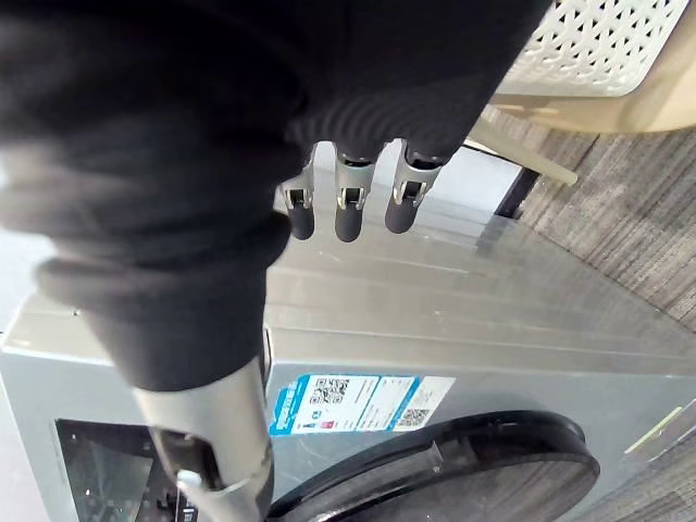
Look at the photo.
Q: What distance separates the spot at pixel <623, 188> from the camera?
A: 0.577 metres
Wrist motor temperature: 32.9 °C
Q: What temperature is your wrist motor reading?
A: My wrist motor is reading 32.9 °C.
Q: Guess how far the point near <598, 50> is from the lens.
A: 0.188 metres
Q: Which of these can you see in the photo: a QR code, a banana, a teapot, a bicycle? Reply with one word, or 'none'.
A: QR
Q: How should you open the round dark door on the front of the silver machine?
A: Grip the door by its edge and pull it gently outward without forcing it.
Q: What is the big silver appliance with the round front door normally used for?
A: It is normally used for washing clothes.
Q: What's nearer the camera in this picture, the spot at pixel <298, 288> or the spot at pixel <569, 221>?
A: the spot at pixel <298, 288>
